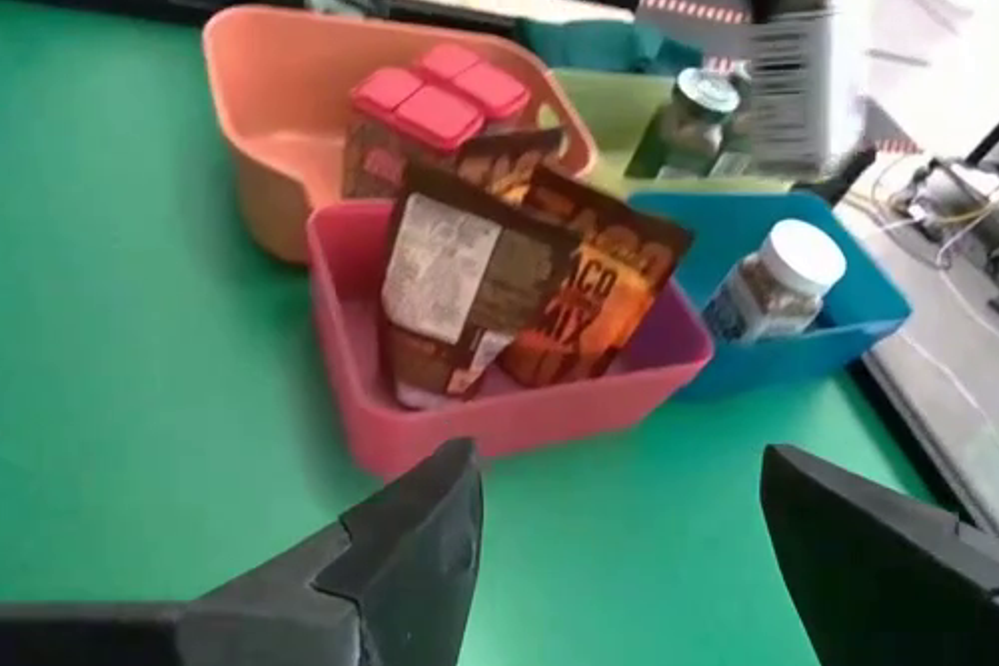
<question>State the lateral offset of the pink tray @ (x=520, y=421) with respect to the gripper tips.
(a) right: 3.4cm (b) left: 3.4cm</question>
<answer>(b) left: 3.4cm</answer>
<question>How far apart are the fingertips and the dark green jar @ (x=684, y=123)?
(a) 23.9cm (b) 61.0cm (c) 15.0cm (d) 38.2cm</question>
<answer>(d) 38.2cm</answer>
<question>The pink tray @ (x=520, y=421) — how far ahead of the fingertips along the approach axis?
(a) 10.4cm (b) 17.5cm</question>
<answer>(b) 17.5cm</answer>
